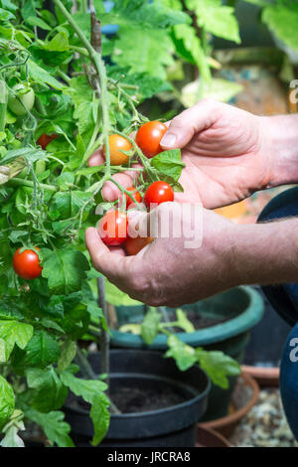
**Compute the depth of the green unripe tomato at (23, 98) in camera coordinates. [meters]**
0.821 meters

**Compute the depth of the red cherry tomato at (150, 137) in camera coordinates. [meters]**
0.875 meters

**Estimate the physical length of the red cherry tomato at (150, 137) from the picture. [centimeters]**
3.4 centimeters

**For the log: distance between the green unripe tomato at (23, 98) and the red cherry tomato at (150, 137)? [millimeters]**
132 millimeters

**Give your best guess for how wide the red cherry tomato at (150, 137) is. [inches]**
1.0 inches

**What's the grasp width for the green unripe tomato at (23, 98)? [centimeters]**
2.8 centimeters

